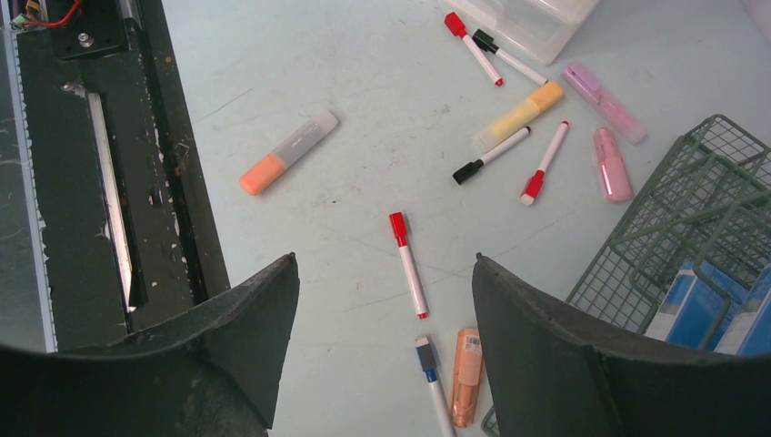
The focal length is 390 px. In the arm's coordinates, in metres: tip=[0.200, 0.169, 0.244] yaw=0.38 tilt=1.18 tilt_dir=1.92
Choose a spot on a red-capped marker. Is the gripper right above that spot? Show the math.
Red-capped marker: pixel (397, 218)
Where the gripper would land: (367, 305)
Offset right in the image ~ 0.029 m
Offset up in the image ~ 0.082 m
Image right, in the arm's axes = (cos(yaw), sin(yaw)) = (cos(0.38), sin(0.38)) = (0.929, 0.371)
Image up, in the arm's axes = (-sin(yaw), cos(yaw)) = (-0.371, 0.929)
Move = offset right * image right + offset up * image up = 0.029 * (0.929, 0.371) + 0.082 * (-0.371, 0.929) = (-0.003, 0.087) m
Target = tip + move = (0.200, 0.169) + (-0.003, 0.087) = (0.197, 0.256) m
Distance to move = sqrt((-0.003)**2 + 0.087**2) = 0.087 m
Lined up (within 0.02 m)? 0.087 >= 0.02, so no
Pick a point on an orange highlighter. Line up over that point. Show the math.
Orange highlighter: pixel (469, 345)
Where the gripper would land: (367, 305)
Offset right in the image ~ 0.094 m
Offset up in the image ~ -0.037 m
Image right, in the arm's axes = (cos(yaw), sin(yaw)) = (cos(0.38), sin(0.38)) = (0.929, 0.371)
Image up, in the arm's axes = (-sin(yaw), cos(yaw)) = (-0.371, 0.929)
Move = offset right * image right + offset up * image up = 0.094 * (0.929, 0.371) + (-0.037) * (-0.371, 0.929) = (0.101, 0.001) m
Target = tip + move = (0.200, 0.169) + (0.101, 0.001) = (0.301, 0.170) m
Distance to move = sqrt(0.101**2 + 0.001**2) = 0.101 m
Already lined up (within 0.02 m)? 0.101 >= 0.02, so no
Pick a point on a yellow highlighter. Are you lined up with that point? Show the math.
Yellow highlighter: pixel (547, 95)
Where the gripper would land: (367, 305)
Offset right in the image ~ 0.196 m
Offset up in the image ~ 0.226 m
Image right, in the arm's axes = (cos(yaw), sin(yaw)) = (cos(0.38), sin(0.38)) = (0.929, 0.371)
Image up, in the arm's axes = (-sin(yaw), cos(yaw)) = (-0.371, 0.929)
Move = offset right * image right + offset up * image up = 0.196 * (0.929, 0.371) + 0.226 * (-0.371, 0.929) = (0.098, 0.283) m
Target = tip + move = (0.200, 0.169) + (0.098, 0.283) = (0.298, 0.452) m
Distance to move = sqrt(0.098**2 + 0.283**2) = 0.299 m
Lined up (within 0.02 m)? 0.299 >= 0.02, so no
